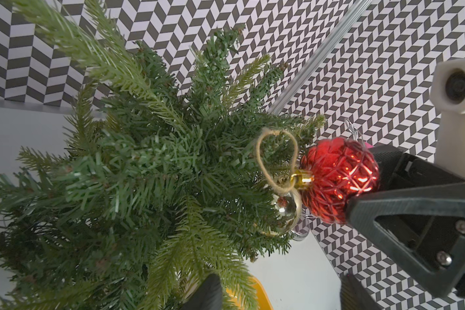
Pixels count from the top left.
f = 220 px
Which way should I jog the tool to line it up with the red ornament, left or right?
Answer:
right
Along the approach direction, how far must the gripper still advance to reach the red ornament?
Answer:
4.7 cm
